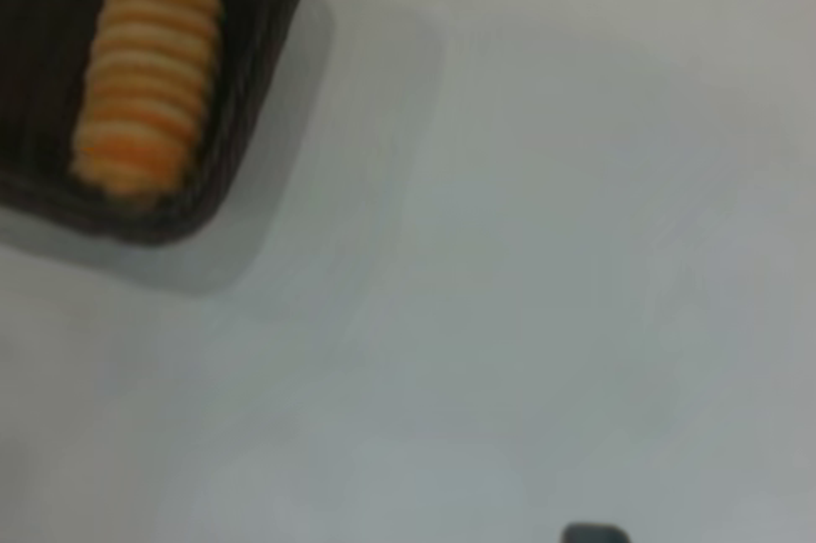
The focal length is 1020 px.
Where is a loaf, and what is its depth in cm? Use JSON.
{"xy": [148, 76], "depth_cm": 51.3}
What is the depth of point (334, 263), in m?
0.56
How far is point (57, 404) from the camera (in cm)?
54.1
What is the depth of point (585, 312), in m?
0.56
